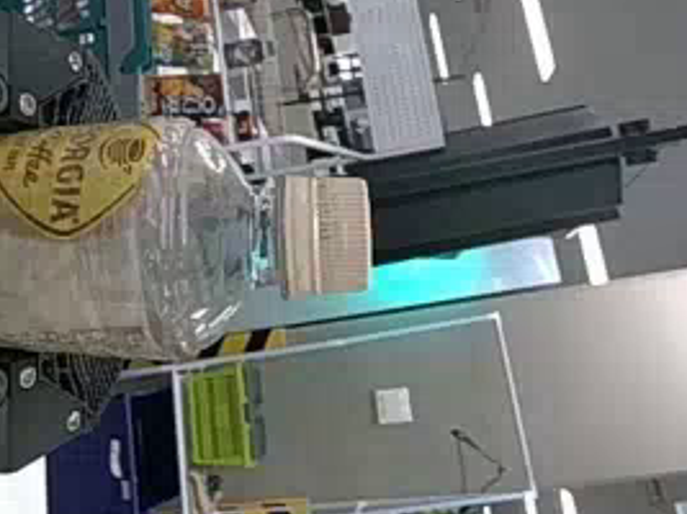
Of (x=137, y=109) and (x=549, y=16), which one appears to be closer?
(x=137, y=109)

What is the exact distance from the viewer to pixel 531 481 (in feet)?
6.13

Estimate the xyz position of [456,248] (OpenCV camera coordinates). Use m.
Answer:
(0.313, -0.026, 1.568)

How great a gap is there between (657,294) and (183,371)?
172.3 cm

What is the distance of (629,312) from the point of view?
207.2 centimetres

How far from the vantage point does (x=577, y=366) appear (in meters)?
2.06

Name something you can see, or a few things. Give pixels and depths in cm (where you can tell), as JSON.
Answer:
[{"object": "clear plastic beige-capped bottle", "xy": [201, 240]}, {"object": "plain grey wall", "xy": [672, 366], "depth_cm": 202.4}]

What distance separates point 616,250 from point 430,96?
234.8 cm

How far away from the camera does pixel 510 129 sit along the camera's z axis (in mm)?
1548

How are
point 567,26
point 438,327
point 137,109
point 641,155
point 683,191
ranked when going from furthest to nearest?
1. point 567,26
2. point 683,191
3. point 438,327
4. point 641,155
5. point 137,109

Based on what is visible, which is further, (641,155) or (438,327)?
(438,327)

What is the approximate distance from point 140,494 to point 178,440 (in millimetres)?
193

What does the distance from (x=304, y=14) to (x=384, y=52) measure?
6.81m

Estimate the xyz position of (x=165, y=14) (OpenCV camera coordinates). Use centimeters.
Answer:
(-53.3, -72.9, 162.4)

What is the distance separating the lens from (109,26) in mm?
520

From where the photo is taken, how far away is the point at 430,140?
5.077ft

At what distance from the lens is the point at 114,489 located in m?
1.67

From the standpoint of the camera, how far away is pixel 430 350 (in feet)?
6.96
